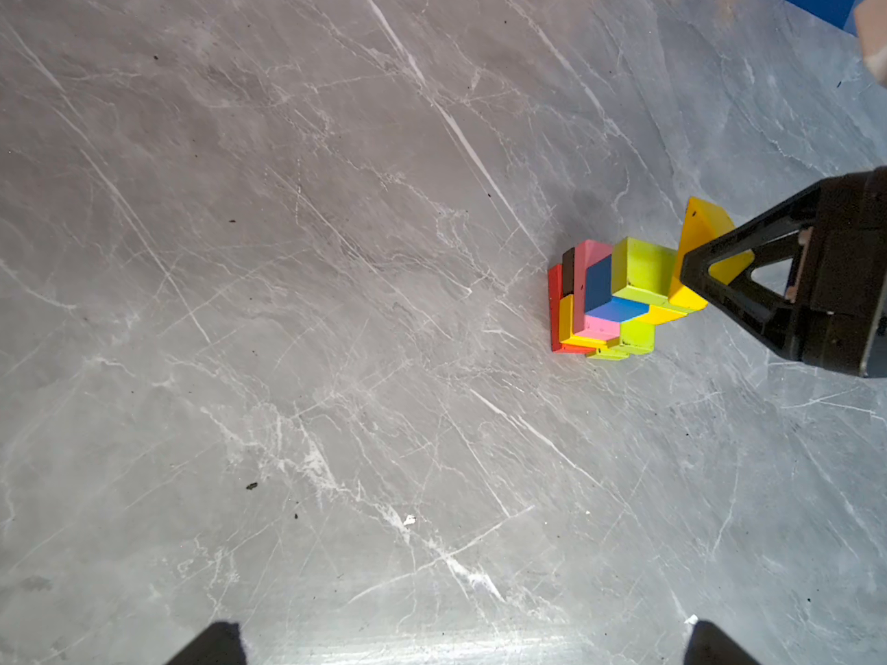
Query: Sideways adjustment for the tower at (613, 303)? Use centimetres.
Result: right by 9.5cm
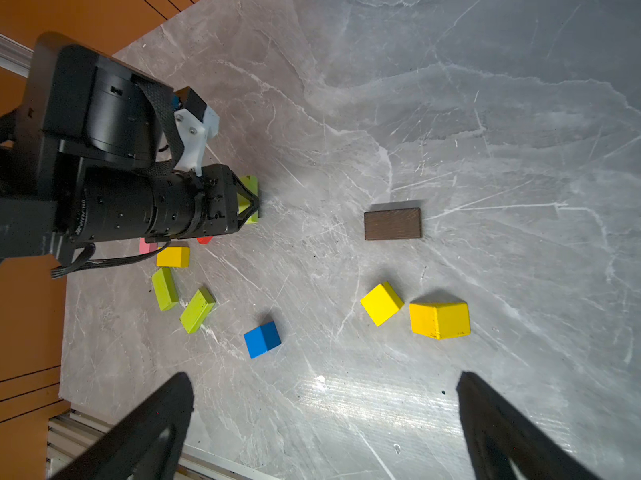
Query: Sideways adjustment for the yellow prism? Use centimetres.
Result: right by 11.1cm
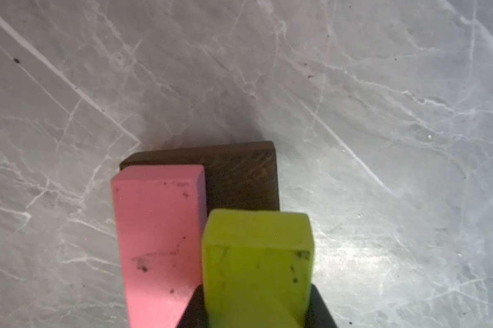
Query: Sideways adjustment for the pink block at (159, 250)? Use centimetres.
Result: left by 3.2cm
